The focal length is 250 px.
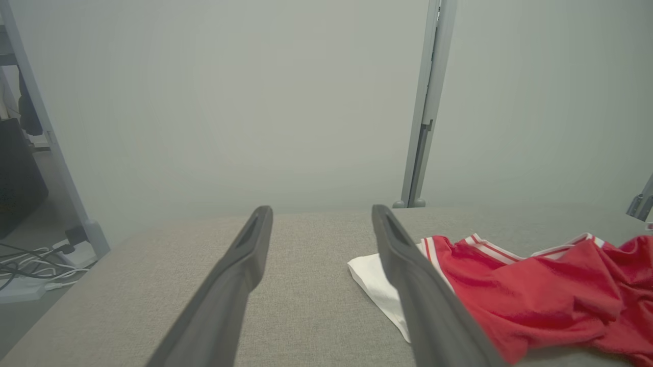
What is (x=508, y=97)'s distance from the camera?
2.409 ft

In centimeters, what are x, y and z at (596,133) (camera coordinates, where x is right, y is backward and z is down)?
(93.4, -81.8, -21.3)

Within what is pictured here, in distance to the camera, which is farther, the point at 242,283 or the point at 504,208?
the point at 504,208

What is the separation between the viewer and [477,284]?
0.891 feet

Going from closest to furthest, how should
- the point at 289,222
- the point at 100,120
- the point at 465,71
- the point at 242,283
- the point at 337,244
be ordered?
the point at 242,283 → the point at 337,244 → the point at 289,222 → the point at 100,120 → the point at 465,71

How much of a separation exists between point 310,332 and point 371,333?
0.063 meters

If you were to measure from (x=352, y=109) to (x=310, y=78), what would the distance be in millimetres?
138

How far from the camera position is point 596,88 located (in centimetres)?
75.0

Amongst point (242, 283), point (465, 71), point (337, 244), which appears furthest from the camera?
point (465, 71)

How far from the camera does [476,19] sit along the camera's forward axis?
0.636m

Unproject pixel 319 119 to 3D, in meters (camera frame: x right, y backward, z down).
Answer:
(-0.020, -0.689, -0.210)

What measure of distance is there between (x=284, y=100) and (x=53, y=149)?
60.1 cm

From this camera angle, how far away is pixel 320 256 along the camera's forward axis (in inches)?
14.31

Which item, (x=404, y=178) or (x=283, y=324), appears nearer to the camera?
(x=283, y=324)

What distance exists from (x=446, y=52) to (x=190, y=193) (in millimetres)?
818

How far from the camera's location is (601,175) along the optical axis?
894 mm

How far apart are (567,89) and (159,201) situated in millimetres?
1282

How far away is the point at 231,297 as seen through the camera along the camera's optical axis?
6.6cm

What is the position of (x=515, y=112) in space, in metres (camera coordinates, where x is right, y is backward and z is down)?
(0.584, -0.757, -0.255)

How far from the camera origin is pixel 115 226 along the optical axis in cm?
72.6

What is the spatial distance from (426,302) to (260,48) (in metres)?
0.685

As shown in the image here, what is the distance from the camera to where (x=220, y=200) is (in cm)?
73.9

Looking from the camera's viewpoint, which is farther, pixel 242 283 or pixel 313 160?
pixel 313 160
